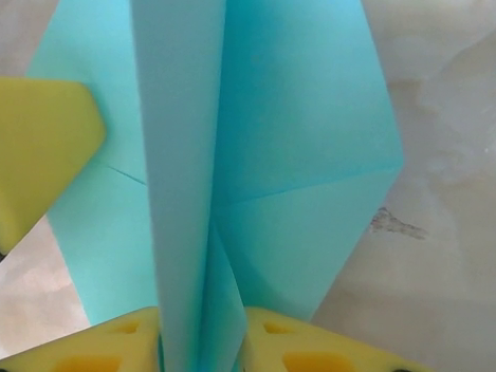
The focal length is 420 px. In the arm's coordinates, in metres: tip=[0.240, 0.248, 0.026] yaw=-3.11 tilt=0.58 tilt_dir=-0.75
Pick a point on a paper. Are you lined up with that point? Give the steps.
Paper: pixel (285, 123)
Going straight down, the gripper lands at: (204, 324)
Offset right in the image ≈ 0.015 m
Offset up in the image ≈ 0.046 m
Image right, in the arm's axes = (cos(yaw), sin(yaw)) = (cos(-3.11), sin(-3.11)) = (-1.000, -0.032)
Image up, in the arm's axes = (-sin(yaw), cos(yaw)) = (0.032, -1.000)
Move = offset right × image right + offset up × image up = 0.015 × (-1.000, -0.032) + 0.046 × (0.032, -1.000) = (-0.014, -0.046) m
Target = tip + move = (0.240, 0.248) + (-0.014, -0.046) = (0.226, 0.202) m
Length of the move = √((-0.014)² + (-0.046)²) = 0.048 m
Lined up (within 0.02 m)? 0.048 ≥ 0.02, so no
